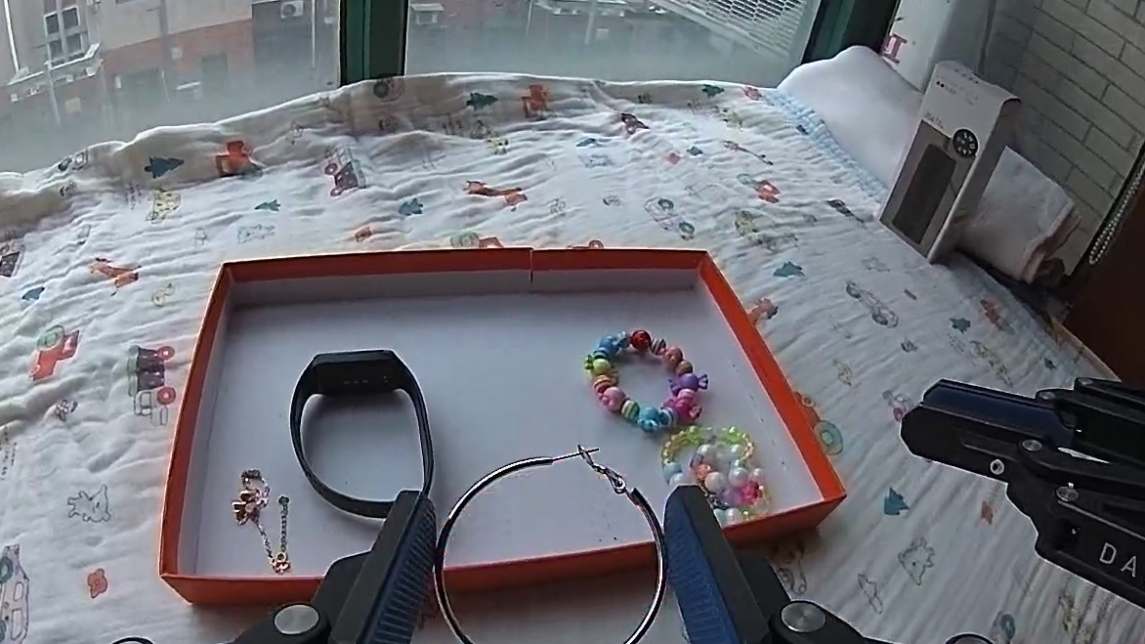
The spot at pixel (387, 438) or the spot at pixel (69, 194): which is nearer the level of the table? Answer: The spot at pixel (387, 438)
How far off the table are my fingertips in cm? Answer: About 12.4 cm
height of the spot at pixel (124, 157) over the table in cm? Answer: About 3.0 cm
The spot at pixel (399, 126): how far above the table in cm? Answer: About 1.7 cm
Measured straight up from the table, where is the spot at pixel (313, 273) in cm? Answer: About 1.7 cm
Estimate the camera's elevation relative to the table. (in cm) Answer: About 24.0 cm
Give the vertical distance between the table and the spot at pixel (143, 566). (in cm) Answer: About 0.0 cm
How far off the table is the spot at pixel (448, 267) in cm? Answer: About 1.5 cm
